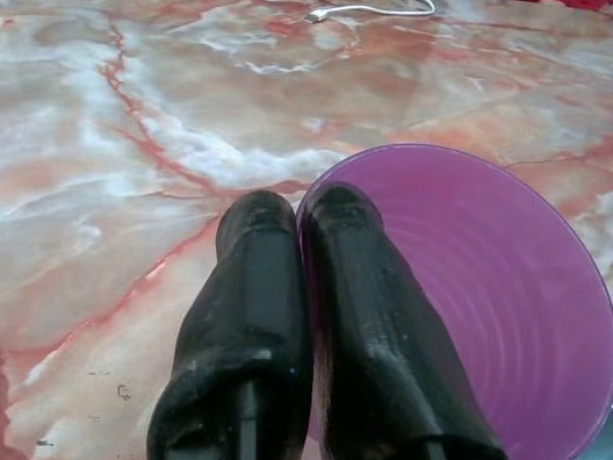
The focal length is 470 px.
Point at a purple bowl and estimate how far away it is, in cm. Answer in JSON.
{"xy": [490, 293], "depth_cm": 14.1}
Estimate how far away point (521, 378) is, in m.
0.129
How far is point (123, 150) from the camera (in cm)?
30.7
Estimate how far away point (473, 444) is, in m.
0.067
